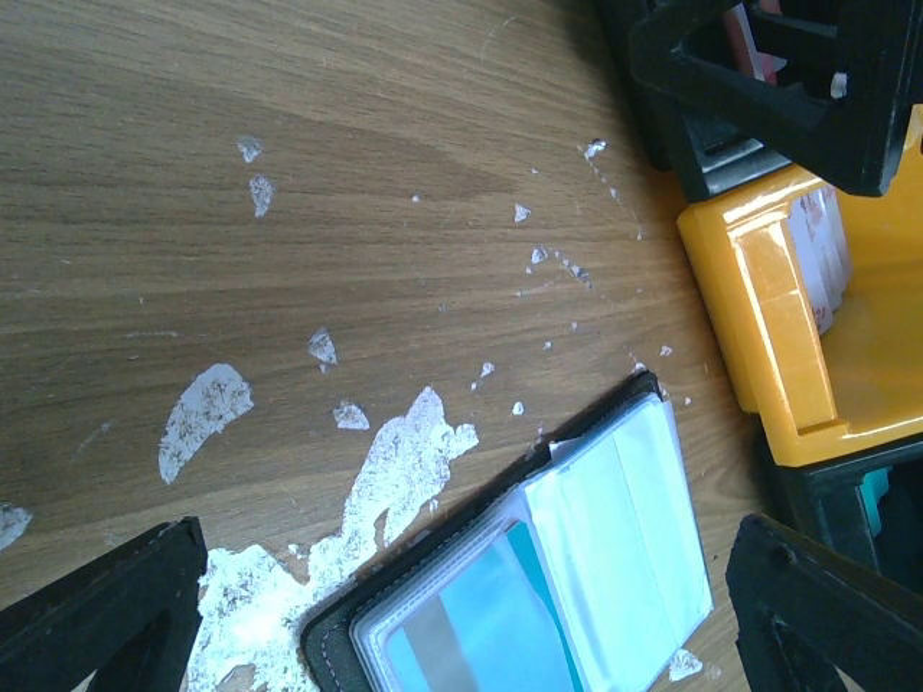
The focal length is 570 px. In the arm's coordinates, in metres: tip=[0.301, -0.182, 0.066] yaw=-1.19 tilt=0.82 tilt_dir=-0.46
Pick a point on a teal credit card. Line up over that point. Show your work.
Teal credit card: pixel (485, 635)
Spot straight below the gripper: (321, 503)
Gap right in the picture: about 0.043 m
Gap up in the picture: about -0.040 m
Picture right, in the arm's axes = (cos(yaw), sin(yaw)) = (cos(-1.19), sin(-1.19)) = (0.372, -0.928)
Picture up, in the arm's axes = (-sin(yaw), cos(yaw)) = (0.928, 0.372)
Move = gap right * picture right + gap up * picture up = 0.043 * (0.372, -0.928) + (-0.040) * (0.928, 0.372) = (-0.021, -0.055) m
Target = tip + move = (0.301, -0.182) + (-0.021, -0.055) = (0.280, -0.237) m
Length of the move = sqrt((-0.021)^2 + (-0.055)^2) = 0.059 m
Lined up already (within 0.02 m)? 0.059 >= 0.02, so no
